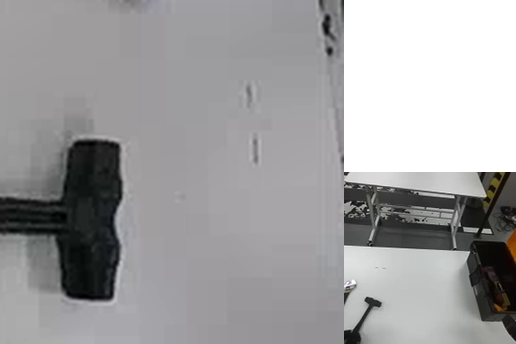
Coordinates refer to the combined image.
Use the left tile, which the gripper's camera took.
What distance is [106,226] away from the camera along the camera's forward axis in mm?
245

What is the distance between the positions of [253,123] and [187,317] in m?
0.127

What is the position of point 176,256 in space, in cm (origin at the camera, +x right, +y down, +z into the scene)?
(0.1, 4.3, 31.4)

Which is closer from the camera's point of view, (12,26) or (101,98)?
(12,26)

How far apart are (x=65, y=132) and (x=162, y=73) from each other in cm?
7.6

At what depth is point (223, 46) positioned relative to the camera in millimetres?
355

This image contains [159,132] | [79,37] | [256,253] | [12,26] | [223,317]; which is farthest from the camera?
[256,253]

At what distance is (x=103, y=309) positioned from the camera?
268mm

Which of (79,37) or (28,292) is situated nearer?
(28,292)

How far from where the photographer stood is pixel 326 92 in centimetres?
46.3

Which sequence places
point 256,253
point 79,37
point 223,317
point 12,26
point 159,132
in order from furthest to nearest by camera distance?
point 256,253, point 223,317, point 159,132, point 79,37, point 12,26

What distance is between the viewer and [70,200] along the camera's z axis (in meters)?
0.239

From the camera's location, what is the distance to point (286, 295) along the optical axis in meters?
0.411

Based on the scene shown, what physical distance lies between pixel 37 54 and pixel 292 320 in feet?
0.862

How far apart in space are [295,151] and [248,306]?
0.112 meters

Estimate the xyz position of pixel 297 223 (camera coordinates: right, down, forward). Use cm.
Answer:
(7.9, 3.4, 42.5)

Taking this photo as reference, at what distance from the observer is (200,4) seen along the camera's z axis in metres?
0.339

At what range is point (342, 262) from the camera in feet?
1.579

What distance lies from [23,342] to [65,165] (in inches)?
2.95

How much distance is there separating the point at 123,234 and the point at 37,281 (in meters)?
0.057

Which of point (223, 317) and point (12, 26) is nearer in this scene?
point (12, 26)

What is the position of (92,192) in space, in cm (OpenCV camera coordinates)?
(-3.2, 0.8, 24.1)

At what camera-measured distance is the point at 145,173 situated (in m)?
0.295
